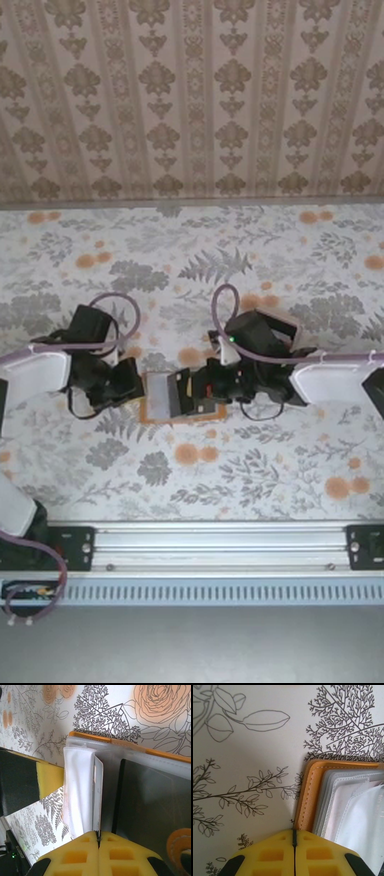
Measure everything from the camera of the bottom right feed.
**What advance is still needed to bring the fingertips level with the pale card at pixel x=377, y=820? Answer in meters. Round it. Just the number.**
0.02

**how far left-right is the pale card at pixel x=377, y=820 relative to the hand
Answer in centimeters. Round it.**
right 6

